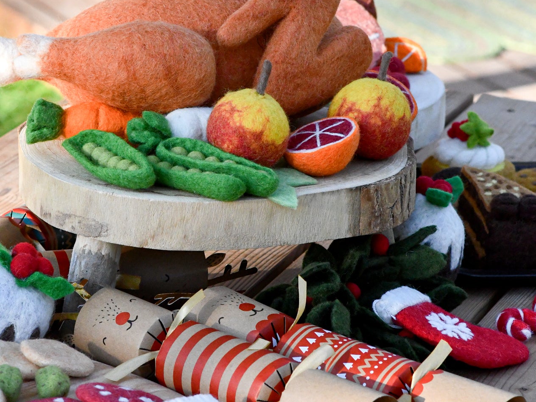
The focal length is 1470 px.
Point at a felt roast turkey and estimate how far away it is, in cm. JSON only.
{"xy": [203, 40], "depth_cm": 101.8}
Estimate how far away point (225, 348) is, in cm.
95.3
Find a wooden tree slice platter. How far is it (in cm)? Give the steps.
Position in the image: (214, 219)
Edge pixels: (24, 200), (412, 207)
Size in the image = sqrt((412 - 24)^2 + (207 - 200)^2) = 388 px
Physical size: about 26.1 cm
Distance from the camera = focal length * physical size / size in the image = 1470 * 26.1 / 388 = 98.9 cm
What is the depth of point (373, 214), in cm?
100.6
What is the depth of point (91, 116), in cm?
103.9
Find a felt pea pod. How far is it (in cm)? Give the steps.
Position in the image: (218, 164)
Edge pixels: (160, 144), (277, 184)
Size in the image = sqrt((277 - 160)^2 + (184 - 144)^2) = 124 px
Physical size: about 8.3 cm
Distance from the camera = focal length * physical size / size in the image = 1470 * 8.3 / 124 = 98.4 cm
